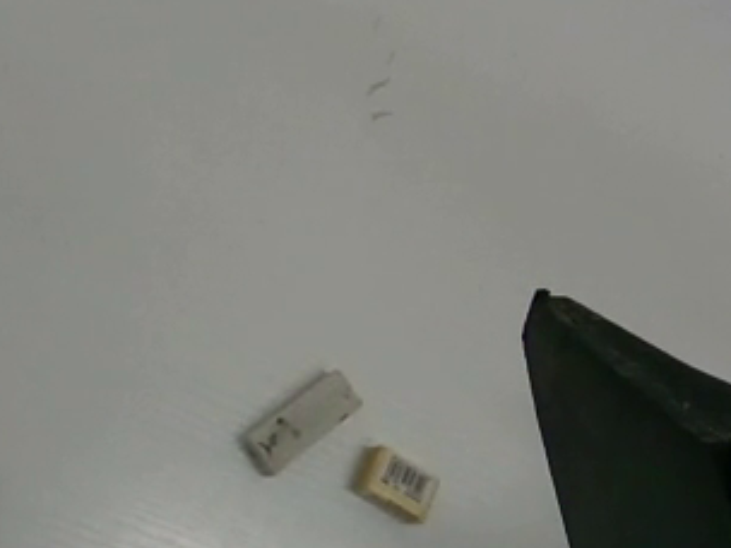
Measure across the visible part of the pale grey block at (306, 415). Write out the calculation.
Physical size ≈ 5.7 cm
Endpoints: (250, 460), (348, 383)
Size in the image = √((348 - 250)² + (460 - 383)²) = 125 px
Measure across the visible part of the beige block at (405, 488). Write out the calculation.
Physical size ≈ 3.7 cm
Endpoints: (360, 463), (432, 503)
Size in the image = √((432 - 360)² + (503 - 463)²) = 82 px
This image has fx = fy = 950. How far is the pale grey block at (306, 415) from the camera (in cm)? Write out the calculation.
Depth = focal length × physical size / size in the image = 950 × 5.7 / 125 = 43.3 cm
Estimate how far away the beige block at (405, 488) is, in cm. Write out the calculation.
Depth = focal length × physical size / size in the image = 950 × 3.7 / 82 = 42.9 cm
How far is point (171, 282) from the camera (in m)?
0.428
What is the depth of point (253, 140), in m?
0.470
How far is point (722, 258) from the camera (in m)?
0.554
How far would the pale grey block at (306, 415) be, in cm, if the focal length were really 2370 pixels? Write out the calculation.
Depth = focal length × physical size / size in the image = 2370 × 5.7 / 125 = 108.1 cm
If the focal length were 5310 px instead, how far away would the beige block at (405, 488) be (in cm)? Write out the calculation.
Depth = focal length × physical size / size in the image = 5310 × 3.7 / 82 = 239.6 cm
